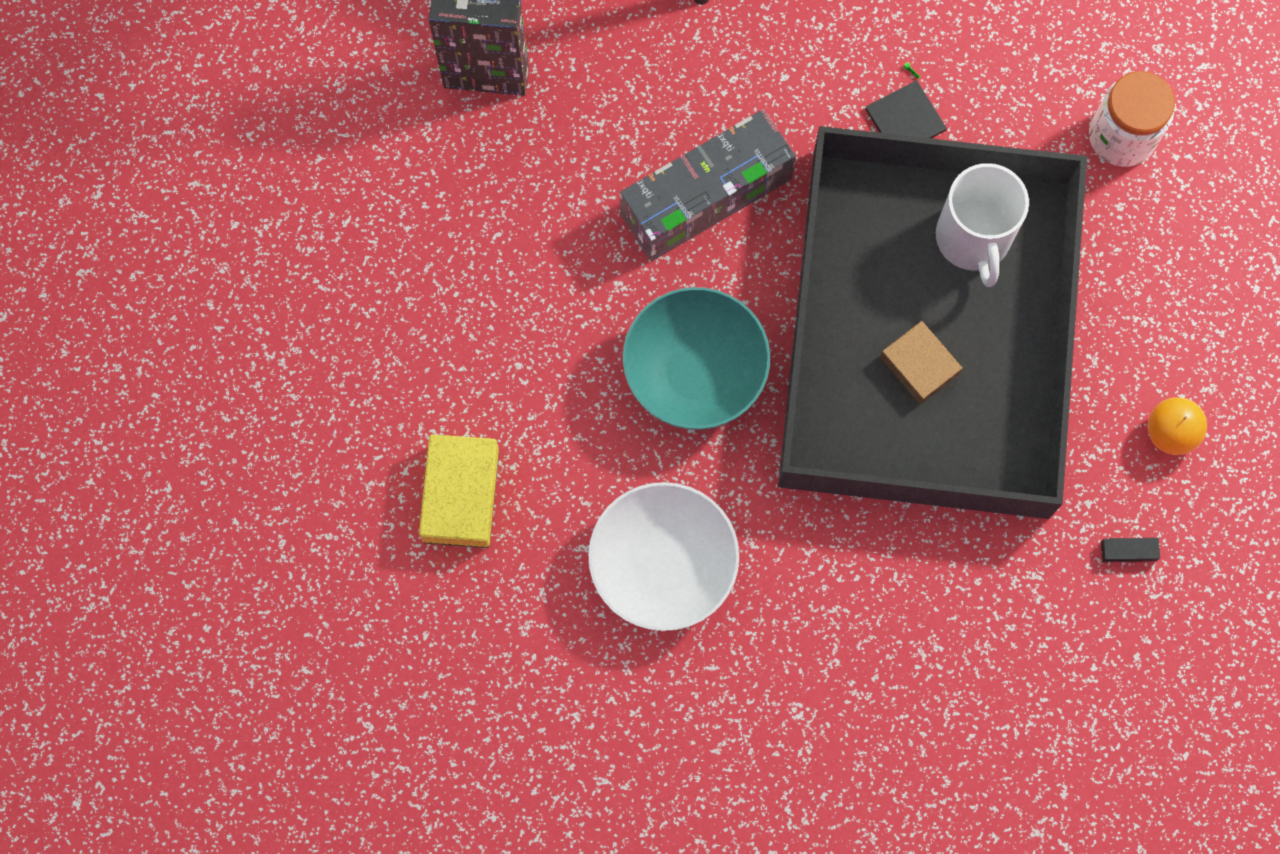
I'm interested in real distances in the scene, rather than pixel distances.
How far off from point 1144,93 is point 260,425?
3.437 ft

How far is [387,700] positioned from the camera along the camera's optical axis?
2238 millimetres

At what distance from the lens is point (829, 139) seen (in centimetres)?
234.2

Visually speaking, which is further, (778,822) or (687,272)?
(687,272)

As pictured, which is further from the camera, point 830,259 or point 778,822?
point 830,259

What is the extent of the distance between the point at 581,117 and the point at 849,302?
0.38 metres

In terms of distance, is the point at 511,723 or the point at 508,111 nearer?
the point at 511,723

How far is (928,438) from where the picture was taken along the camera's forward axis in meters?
2.31

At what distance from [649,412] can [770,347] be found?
17.1 centimetres

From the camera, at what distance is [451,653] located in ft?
7.38

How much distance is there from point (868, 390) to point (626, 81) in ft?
1.51

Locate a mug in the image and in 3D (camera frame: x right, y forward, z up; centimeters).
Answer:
(982, 219), at (39.0, 236.9, 23.6)

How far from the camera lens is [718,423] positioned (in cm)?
225.3

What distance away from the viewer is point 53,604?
89.15 inches

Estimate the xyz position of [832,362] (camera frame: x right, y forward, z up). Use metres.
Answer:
(0.215, 2.330, 0.072)

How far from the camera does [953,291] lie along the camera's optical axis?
2352 millimetres

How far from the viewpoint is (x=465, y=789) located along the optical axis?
2.21 m

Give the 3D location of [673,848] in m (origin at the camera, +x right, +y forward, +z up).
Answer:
(0.035, 2.198, -0.445)
